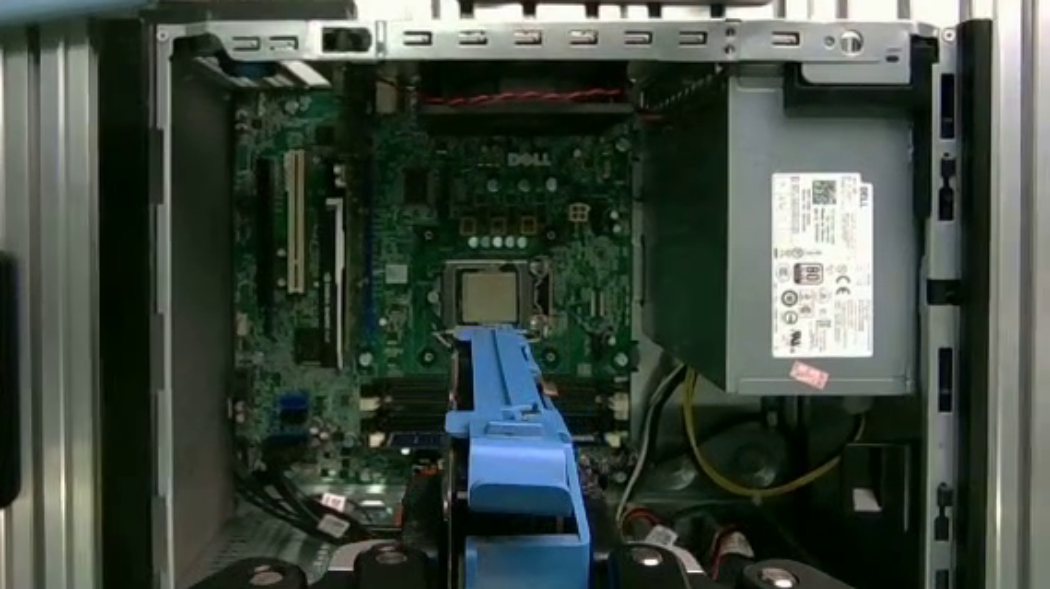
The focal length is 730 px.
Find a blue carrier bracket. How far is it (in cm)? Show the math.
Location: (527, 571)
Opposite edges: (468, 495), (580, 486)
Size in the image = √((580 - 468)² + (495 - 486)²) = 112 px
True size ≈ 2.0 cm
Distance = focal length × true size / size in the image = 730 × 2.0 / 112 = 13.0 cm
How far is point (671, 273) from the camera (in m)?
0.395
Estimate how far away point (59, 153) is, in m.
0.464
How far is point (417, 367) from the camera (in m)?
0.447
